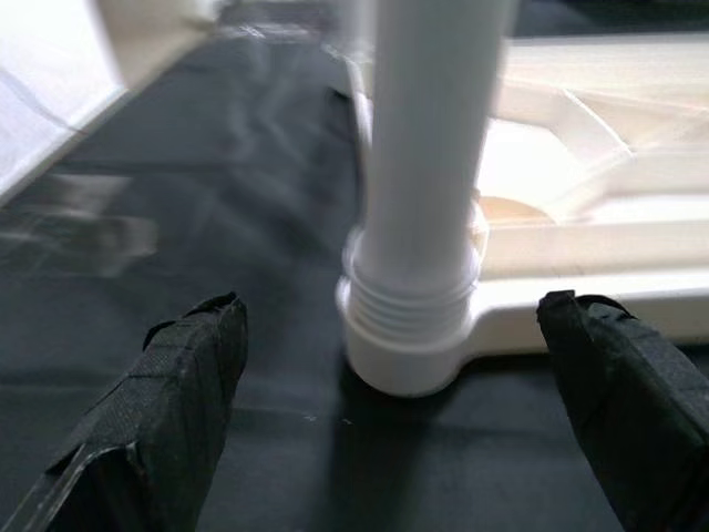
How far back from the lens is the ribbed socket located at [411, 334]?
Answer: About 163 millimetres.
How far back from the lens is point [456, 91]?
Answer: About 114 millimetres.
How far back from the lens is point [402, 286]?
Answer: About 153 millimetres.
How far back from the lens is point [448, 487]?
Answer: About 150 millimetres.
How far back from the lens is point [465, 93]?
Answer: About 115 millimetres.
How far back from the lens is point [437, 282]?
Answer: About 152 millimetres.
